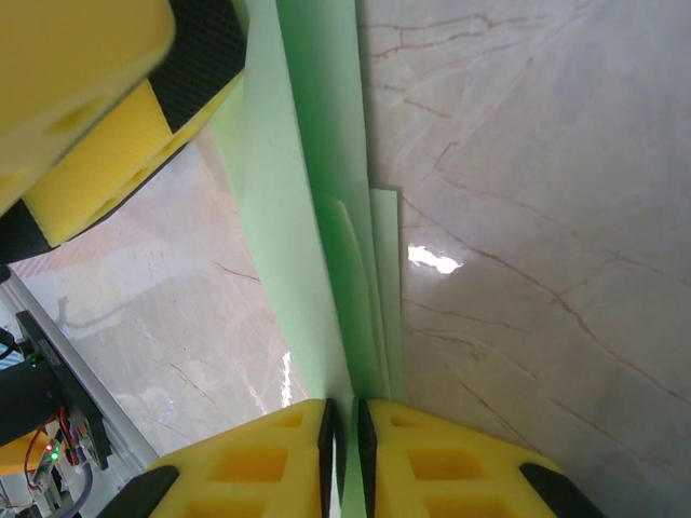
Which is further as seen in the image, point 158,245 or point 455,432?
point 158,245

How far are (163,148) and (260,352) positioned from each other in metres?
0.06

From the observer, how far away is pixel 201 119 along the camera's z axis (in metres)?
0.09

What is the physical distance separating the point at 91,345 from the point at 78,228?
21.7 cm

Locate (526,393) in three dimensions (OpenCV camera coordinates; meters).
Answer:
(0.029, 0.020, 0.065)

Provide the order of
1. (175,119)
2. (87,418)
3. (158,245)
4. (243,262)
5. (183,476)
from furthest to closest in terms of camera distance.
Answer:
(87,418) > (158,245) > (243,262) > (175,119) > (183,476)

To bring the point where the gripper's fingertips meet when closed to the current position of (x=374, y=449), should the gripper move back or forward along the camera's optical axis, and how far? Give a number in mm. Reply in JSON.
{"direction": "back", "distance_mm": 21}

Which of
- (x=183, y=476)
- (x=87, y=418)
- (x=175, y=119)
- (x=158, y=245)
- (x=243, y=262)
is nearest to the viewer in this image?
(x=183, y=476)

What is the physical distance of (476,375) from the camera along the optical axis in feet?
0.23

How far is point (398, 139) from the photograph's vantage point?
66 millimetres

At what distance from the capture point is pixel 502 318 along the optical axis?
0.209 ft

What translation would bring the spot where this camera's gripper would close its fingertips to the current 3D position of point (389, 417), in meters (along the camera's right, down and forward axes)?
(0.008, -0.006, -0.014)

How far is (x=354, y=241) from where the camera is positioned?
0.250 feet

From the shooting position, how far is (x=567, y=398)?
6.1 centimetres

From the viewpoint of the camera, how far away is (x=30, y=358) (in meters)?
0.39

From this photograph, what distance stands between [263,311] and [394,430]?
5.0cm

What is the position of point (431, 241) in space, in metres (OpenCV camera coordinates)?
(0.015, -0.003, 0.068)

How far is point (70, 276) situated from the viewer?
252 millimetres

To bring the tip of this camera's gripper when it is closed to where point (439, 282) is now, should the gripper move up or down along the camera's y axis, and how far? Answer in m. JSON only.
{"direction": "up", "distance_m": 0.032}

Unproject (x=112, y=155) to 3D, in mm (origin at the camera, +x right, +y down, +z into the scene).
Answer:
(-45, -21, 83)

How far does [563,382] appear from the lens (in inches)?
2.37

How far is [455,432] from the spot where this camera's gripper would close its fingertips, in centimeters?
2.8

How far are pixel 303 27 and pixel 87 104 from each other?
0.135 ft

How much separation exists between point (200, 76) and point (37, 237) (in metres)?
0.05

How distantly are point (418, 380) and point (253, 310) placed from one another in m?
0.05

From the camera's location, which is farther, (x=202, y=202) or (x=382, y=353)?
(x=202, y=202)

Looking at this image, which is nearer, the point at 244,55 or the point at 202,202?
the point at 244,55
